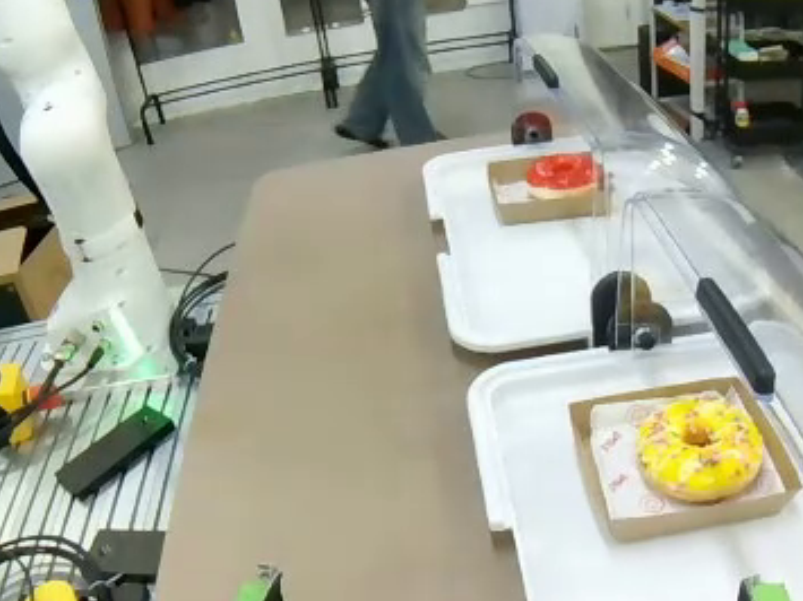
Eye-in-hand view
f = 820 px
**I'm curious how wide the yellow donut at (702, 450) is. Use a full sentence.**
The width of the yellow donut at (702, 450) is 91mm.

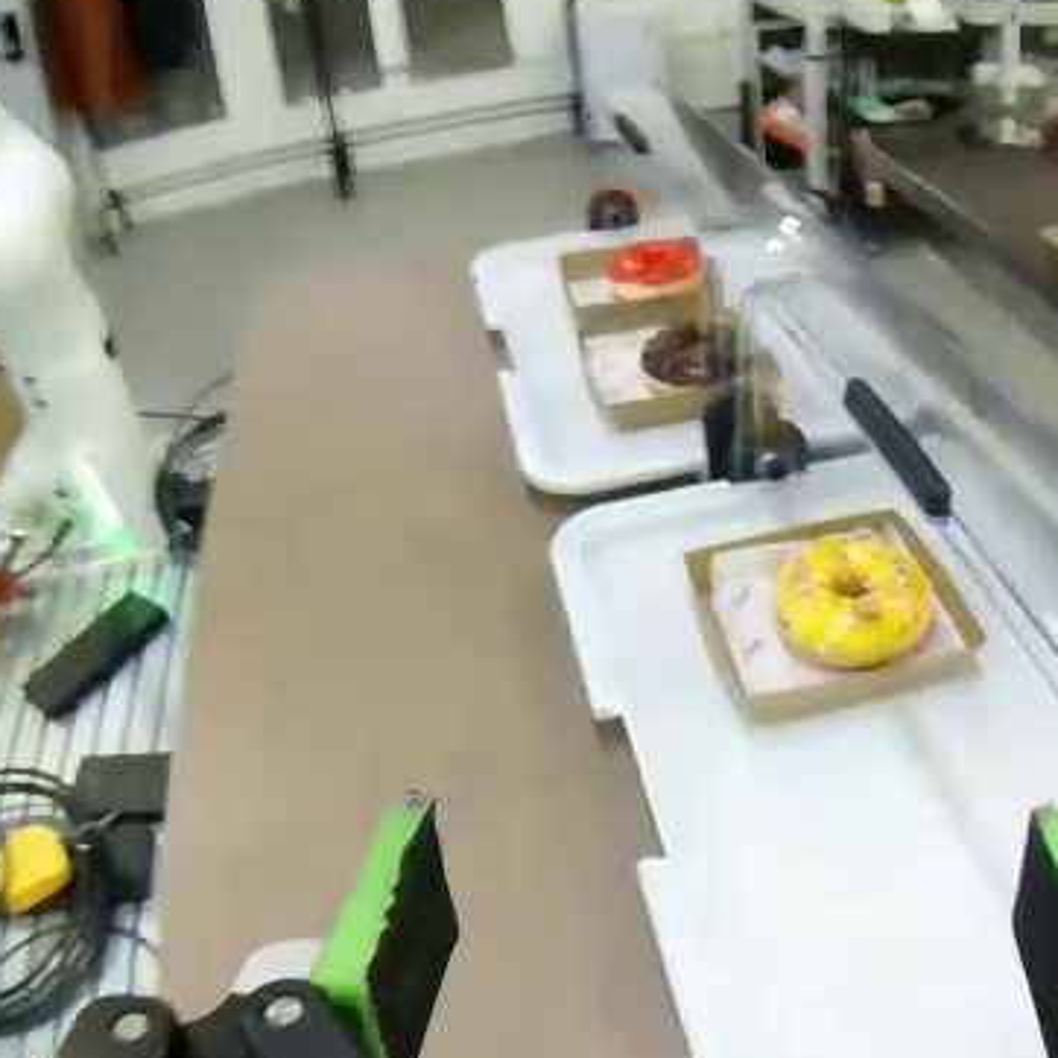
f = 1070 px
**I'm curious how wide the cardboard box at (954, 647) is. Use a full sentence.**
The width of the cardboard box at (954, 647) is 148mm.

